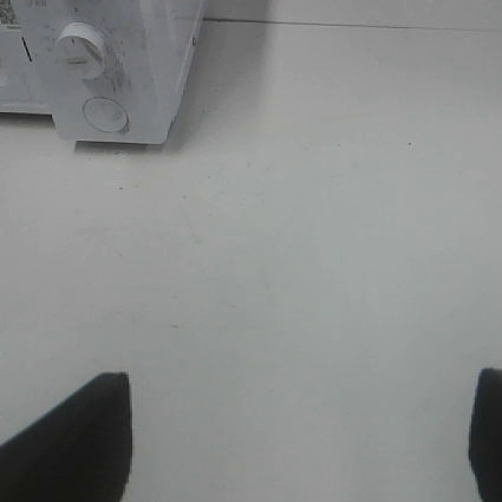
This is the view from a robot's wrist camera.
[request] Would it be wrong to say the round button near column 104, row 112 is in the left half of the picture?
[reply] No
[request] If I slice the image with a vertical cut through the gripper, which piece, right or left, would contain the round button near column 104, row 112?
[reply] Left
